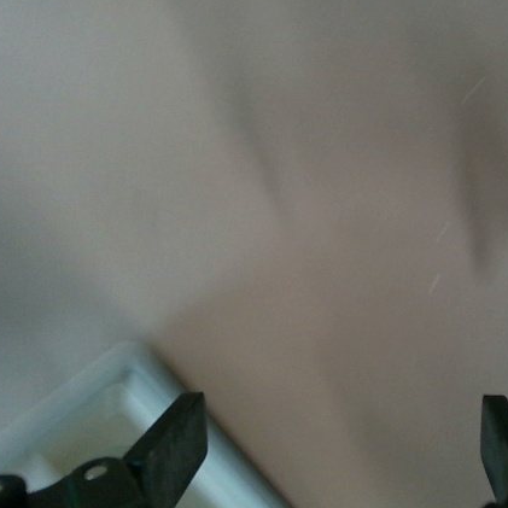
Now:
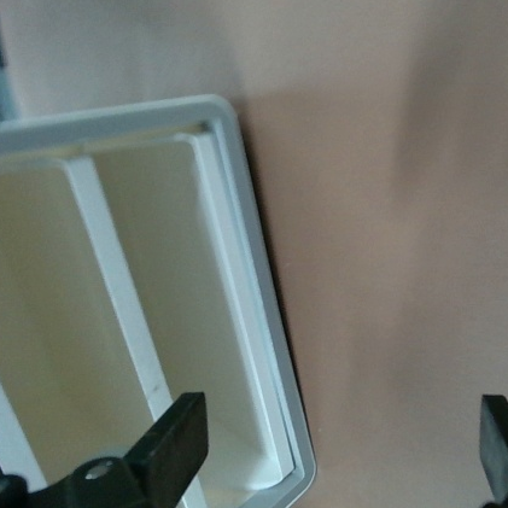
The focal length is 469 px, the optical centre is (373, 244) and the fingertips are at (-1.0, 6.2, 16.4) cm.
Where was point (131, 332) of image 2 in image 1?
out of view
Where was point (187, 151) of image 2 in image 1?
[118, 395]
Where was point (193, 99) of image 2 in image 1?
[107, 353]
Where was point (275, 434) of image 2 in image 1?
out of view
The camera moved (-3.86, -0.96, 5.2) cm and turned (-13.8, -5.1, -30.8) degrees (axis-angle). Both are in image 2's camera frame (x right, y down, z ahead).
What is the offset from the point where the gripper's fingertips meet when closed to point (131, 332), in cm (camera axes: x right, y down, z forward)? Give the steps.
In image 1: out of view, so can't triangulate
Estimated depth: about 24.5 cm
Right of the camera = (x - centre x) * depth / focal length = (131 - 373) * 24.5 / 469 = -12.6 cm
Down from the camera = (y - centre y) * depth / focal length = (332 - 244) * 24.5 / 469 = 4.6 cm
From the fingertips = (right, down, depth) - fingertips = (-12.6, 4.6, 24.5) - (-1.0, 6.2, 16.4) = (-11.6, -1.6, 8.1) cm
Between the fingers? no
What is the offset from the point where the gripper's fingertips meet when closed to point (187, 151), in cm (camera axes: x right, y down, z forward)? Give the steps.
In image 1: (118, 395)
Lens distortion: small, but the point shifts too little to triangulate reliably
Estimated depth: about 27.1 cm
Right of the camera = (x - centre x) * depth / focal length = (187 - 373) * 27.1 / 469 = -10.7 cm
Down from the camera = (y - centre y) * depth / focal length = (151 - 244) * 27.1 / 469 = -5.4 cm
From the fingertips = (right, down, depth) - fingertips = (-10.7, -5.4, 27.1) - (-1.0, 6.2, 16.4) = (-9.7, -11.6, 10.7) cm
Between the fingers? no
